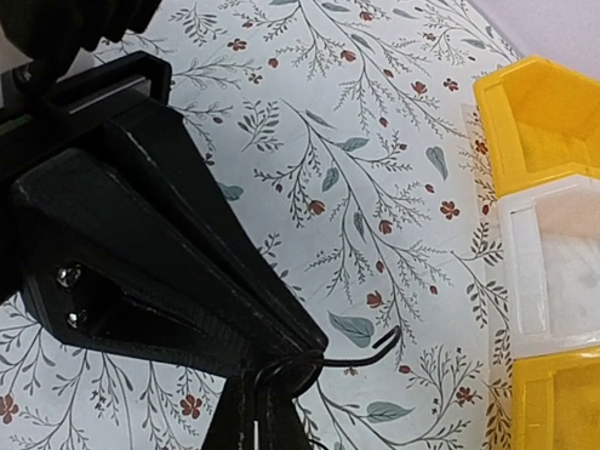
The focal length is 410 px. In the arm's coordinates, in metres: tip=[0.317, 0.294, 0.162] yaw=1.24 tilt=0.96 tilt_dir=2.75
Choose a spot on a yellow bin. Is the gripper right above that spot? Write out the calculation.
Yellow bin: at (556, 123)
Going straight down, the gripper lands at: (234, 394)
Error right in the image: about 0.323 m
Error up in the image: about 0.210 m
Image right, in the arm's axes = (cos(yaw), sin(yaw)) = (cos(1.24), sin(1.24)) = (0.325, 0.946)
Image up, in the arm's axes = (-sin(yaw), cos(yaw)) = (-0.946, 0.325)
Move = error right * image right + error up * image up = 0.323 * (0.325, 0.946) + 0.210 * (-0.946, 0.325) = (-0.094, 0.374) m
Target = tip + move = (0.317, 0.294) + (-0.094, 0.374) = (0.223, 0.668) m
Length of the move = sqrt((-0.094)^2 + 0.374^2) = 0.386 m
Lined up (within 0.02 m)? 0.386 >= 0.02, so no
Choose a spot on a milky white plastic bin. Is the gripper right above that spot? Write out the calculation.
Milky white plastic bin: at (567, 228)
Going straight down, the gripper lands at: (234, 394)
Error right in the image: about 0.279 m
Error up in the image: about 0.096 m
Image right, in the arm's axes = (cos(yaw), sin(yaw)) = (cos(1.24), sin(1.24)) = (0.325, 0.946)
Image up, in the arm's axes = (-sin(yaw), cos(yaw)) = (-0.946, 0.325)
Move = error right * image right + error up * image up = 0.279 * (0.325, 0.946) + 0.096 * (-0.946, 0.325) = (0.000, 0.295) m
Target = tip + move = (0.317, 0.294) + (0.000, 0.295) = (0.317, 0.589) m
Length of the move = sqrt(0.000^2 + 0.295^2) = 0.295 m
Lined up (within 0.02 m)? 0.295 >= 0.02, so no
